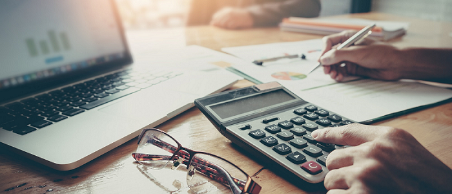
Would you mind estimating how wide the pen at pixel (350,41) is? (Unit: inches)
0.4 in
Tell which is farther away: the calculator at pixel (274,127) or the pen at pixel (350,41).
the pen
